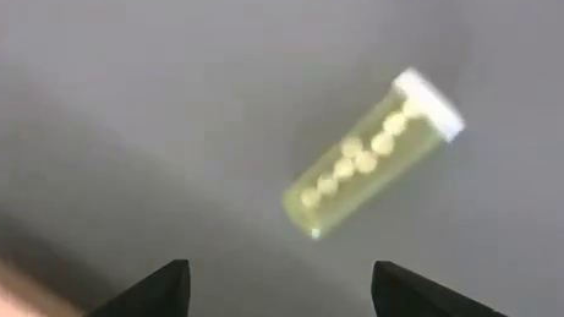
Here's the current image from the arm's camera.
**Question:** In the wrist camera image, what side-to-side and up-down translation aligns the tool tip with the yellow-green bottle at 412,123, in centimeters?
**Answer:** 5.1 cm right and 3.5 cm up.

**Question:** In the wrist camera image, what side-to-side and up-down translation aligns the tool tip with the white cap at 410,82, in centimeters?
**Answer:** 4.8 cm right and 4.9 cm up.

**Question:** Teleop check — nudging the hand 10 cm forward, would it still be short of the white cap at 410,82?
**Answer:** No.

**Question:** The yellow-green bottle at 412,123: still ahead of the fingertips after they advance 2.1 cm in the direction they face?
**Answer:** Yes.

